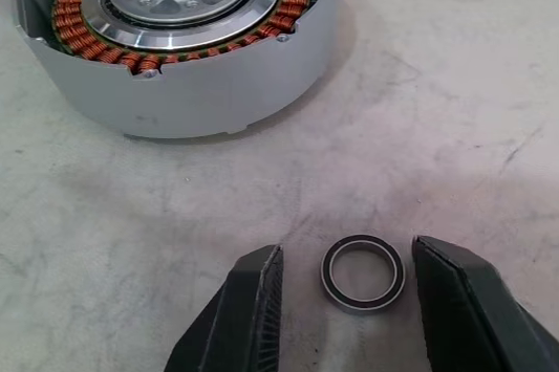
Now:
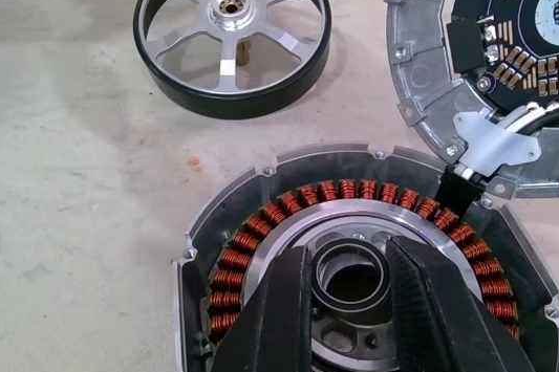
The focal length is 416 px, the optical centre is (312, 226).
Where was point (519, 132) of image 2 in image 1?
out of view
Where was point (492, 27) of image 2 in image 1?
out of view
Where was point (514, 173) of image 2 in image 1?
out of view
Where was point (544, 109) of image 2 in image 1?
out of view
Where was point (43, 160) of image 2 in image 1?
out of view
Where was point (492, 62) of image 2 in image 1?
out of view
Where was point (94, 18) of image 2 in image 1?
out of view
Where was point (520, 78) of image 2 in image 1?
out of view
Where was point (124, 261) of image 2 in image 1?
out of view
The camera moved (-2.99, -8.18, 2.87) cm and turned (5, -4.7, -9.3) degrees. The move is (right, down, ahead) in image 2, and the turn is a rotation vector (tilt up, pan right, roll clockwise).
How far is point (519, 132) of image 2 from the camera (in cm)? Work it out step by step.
Same point in image 1: out of view, so can't triangulate
Depth ≈ 10.7 cm
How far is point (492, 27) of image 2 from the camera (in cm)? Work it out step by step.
Same point in image 1: out of view, so can't triangulate
Depth ≈ 10.7 cm
